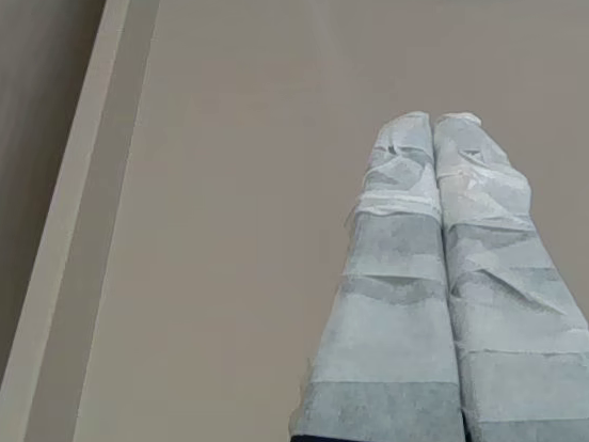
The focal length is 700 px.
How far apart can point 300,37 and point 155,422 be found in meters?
0.214

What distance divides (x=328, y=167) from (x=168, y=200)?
8.2cm

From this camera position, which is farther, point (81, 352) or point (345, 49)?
point (345, 49)

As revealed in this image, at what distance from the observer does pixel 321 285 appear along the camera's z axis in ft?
0.992

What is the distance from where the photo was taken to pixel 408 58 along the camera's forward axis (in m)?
0.357

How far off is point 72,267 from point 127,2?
6.76 inches

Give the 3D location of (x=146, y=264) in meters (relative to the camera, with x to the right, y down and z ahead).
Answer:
(-0.067, 0.020, 0.338)

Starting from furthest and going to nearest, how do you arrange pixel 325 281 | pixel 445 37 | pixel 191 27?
pixel 191 27 > pixel 445 37 > pixel 325 281

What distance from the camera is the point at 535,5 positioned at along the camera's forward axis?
0.351 metres

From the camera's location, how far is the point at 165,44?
0.422 meters

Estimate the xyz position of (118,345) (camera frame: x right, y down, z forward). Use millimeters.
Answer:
(-74, 53, 319)

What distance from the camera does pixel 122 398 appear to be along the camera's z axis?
0.305 m

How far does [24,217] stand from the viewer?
15.45 inches

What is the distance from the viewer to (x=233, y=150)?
1.180ft

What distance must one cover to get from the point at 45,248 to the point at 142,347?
0.215 feet

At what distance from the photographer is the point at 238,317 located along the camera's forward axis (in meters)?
0.307

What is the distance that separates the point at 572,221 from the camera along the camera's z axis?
0.925 feet

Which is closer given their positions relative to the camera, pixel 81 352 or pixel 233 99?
pixel 81 352

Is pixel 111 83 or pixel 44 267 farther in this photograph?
pixel 111 83

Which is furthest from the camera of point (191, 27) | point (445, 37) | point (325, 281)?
point (191, 27)

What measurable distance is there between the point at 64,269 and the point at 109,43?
143mm

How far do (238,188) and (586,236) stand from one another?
0.535 feet

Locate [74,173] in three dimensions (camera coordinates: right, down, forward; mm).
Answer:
(-105, -24, 353)
